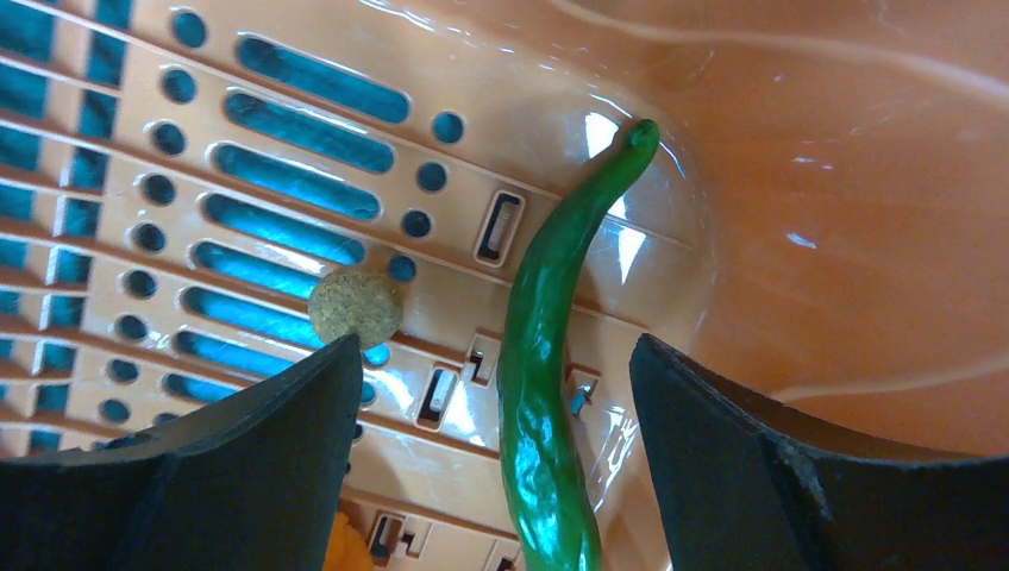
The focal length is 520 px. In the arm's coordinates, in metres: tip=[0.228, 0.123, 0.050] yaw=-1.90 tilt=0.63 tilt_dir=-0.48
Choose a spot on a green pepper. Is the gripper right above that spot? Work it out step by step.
Green pepper: pixel (540, 464)
Going straight down, the gripper lands at: (489, 315)
Offset right in the image ≈ 0.014 m
Offset up in the image ≈ -0.040 m
Image right, in the arm's axes = (cos(yaw), sin(yaw)) = (cos(-1.90), sin(-1.90)) = (-0.323, -0.946)
Image up, in the arm's axes = (-sin(yaw), cos(yaw)) = (0.946, -0.323)
Move = offset right · image right + offset up · image up = 0.014 · (-0.323, -0.946) + (-0.040) · (0.946, -0.323) = (-0.042, 0.000) m
Target = tip + move = (0.228, 0.123) + (-0.042, 0.000) = (0.186, 0.123) m
Distance to move = √((-0.042)² + 0.000²) = 0.042 m
Lined up (within 0.02 m)? 0.042 ≥ 0.02, so no
